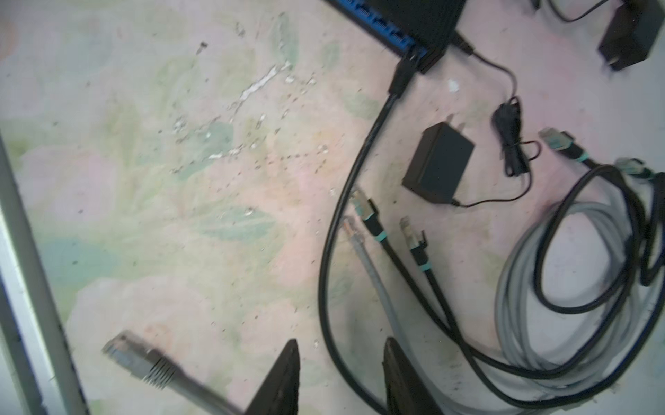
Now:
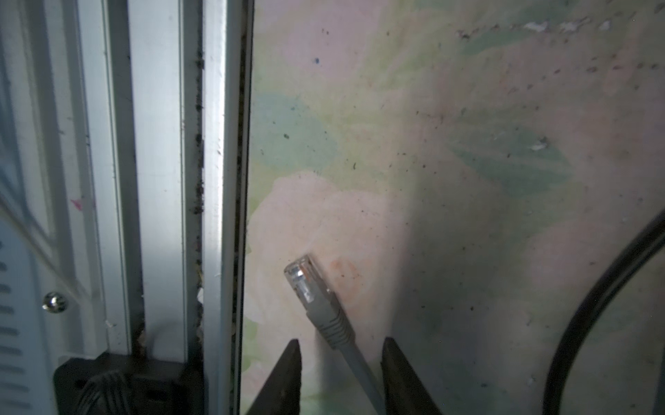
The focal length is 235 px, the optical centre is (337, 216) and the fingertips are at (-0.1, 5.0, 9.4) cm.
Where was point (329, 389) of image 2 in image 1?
out of view
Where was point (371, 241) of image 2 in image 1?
[167, 304]
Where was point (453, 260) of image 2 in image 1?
[229, 293]
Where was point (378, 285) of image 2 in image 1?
[186, 330]
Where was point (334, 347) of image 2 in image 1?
[162, 388]
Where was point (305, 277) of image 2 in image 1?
[119, 349]
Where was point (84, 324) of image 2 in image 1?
out of view
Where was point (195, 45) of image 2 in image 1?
out of view
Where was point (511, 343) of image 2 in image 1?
[292, 327]
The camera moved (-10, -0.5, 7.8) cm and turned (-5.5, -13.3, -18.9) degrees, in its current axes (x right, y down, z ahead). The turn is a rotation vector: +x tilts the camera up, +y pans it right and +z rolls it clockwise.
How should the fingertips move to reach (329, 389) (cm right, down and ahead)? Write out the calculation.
Match in image 1: out of view, so can't triangulate
Depth by eye ≈ 12.5 cm
Right of the camera ≈ -0.5 cm
Down from the camera ≈ 8.6 cm
Offset = (right, down, depth) - fingertips = (-0.5, 8.6, 12.5) - (-0.1, 5.0, 9.4) = (-0.4, 3.6, 3.1) cm
If I closed now, would that point be between the fingertips? no
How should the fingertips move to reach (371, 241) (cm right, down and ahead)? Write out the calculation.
Match in image 1: (167, 304)
Lens distortion: small
Without the rotation = (167, 304) rotated by (5.5, 13.3, 18.9) degrees = (228, 228)
Shift in x = 228 - 371 = -143 px
Pixels from centre = 228 - 337 = -109 px
Depth = (focal length × move right - pixels from centre × move ahead) / shift = (235 × (-10) - (-109) × 7.8) / (-143) = (-2350 - (-850.2)) / (-143) = -1499.8 / (-143) = 10.5 cm
Right of the camera = (x - centre x) × depth / focal length = (371 - 337) × 10.5 / 235 = 1.5 cm
Down from the camera = (y - centre y) × depth / focal length = (241 - 216) × 10.5 / 235 = 1.1 cm
Offset = (right, down, depth) - fingertips = (1.5, 1.1, 10.5) - (-0.1, 5.0, 9.4) = (1.6, -3.9, 1.1) cm
If I closed now, would that point be between the fingertips? no
